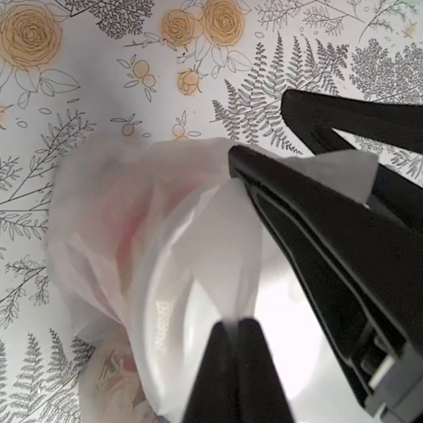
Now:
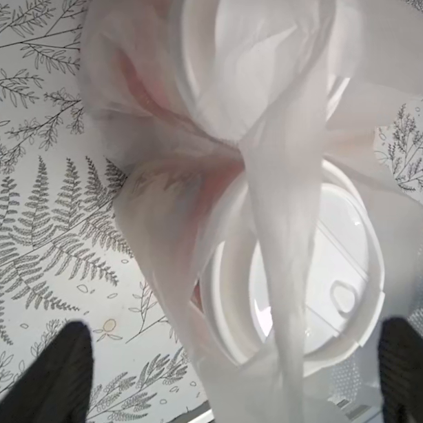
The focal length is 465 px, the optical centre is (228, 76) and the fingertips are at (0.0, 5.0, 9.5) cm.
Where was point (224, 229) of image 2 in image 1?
out of view
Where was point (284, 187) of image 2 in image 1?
out of view
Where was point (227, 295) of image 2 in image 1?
out of view
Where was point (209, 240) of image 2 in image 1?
out of view
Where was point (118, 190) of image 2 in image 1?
[84, 364]
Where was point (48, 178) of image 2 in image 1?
[6, 360]
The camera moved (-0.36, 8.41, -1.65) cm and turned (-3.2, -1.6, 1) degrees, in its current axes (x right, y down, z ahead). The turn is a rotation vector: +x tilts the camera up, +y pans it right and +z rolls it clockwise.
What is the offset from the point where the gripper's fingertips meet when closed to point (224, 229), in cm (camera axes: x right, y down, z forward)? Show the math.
Match in image 1: out of view, so can't triangulate
Depth ≈ 18.4 cm
Right of the camera ≈ -0.2 cm
Down from the camera ≈ 5.6 cm
From the fingertips = (right, down, depth) - fingertips = (-0.2, 5.6, 18.4) - (0.0, 5.0, 9.5) = (-0.2, 0.6, 8.9) cm
Between the fingers? no
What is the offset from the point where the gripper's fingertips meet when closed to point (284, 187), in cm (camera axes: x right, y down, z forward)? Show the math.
Match in image 1: out of view, so can't triangulate
Depth ≈ 13.5 cm
Right of the camera ≈ 1.6 cm
Down from the camera ≈ 3.0 cm
From the fingertips = (right, down, depth) - fingertips = (1.6, 3.0, 13.5) - (0.0, 5.0, 9.5) = (1.6, -2.0, 4.0) cm
Between the fingers? no
